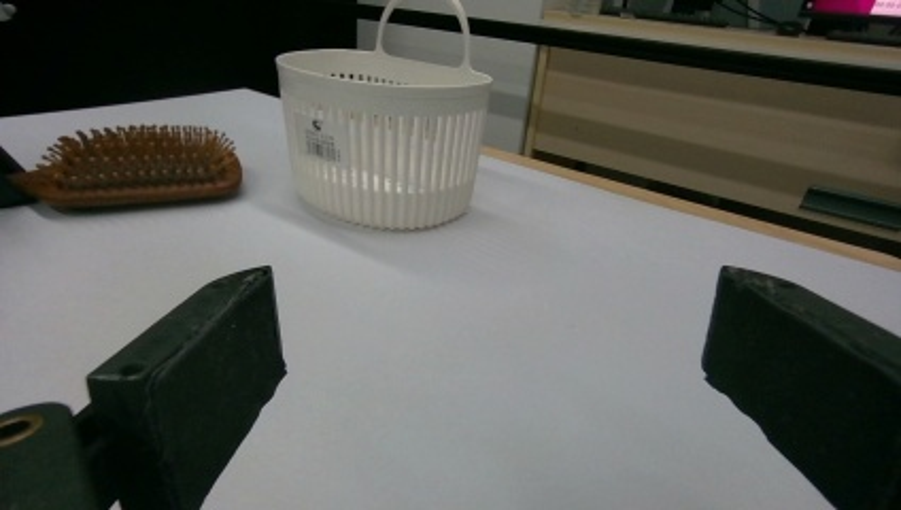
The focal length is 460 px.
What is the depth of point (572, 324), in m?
0.254
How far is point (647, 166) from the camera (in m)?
1.402
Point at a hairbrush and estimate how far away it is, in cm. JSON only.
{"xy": [132, 164], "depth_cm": 33.5}
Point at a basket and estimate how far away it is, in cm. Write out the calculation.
Pixel: (383, 149)
Endpoints: (285, 131), (487, 104)
Span in pixels = √((487 - 285)² + (131 - 104)²) = 204 px
Physical span ≈ 14.4 cm
Distance from the camera = focal length · physical span / span in pixels = 460 · 14.4 / 204 = 32.5 cm
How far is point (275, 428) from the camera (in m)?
0.179
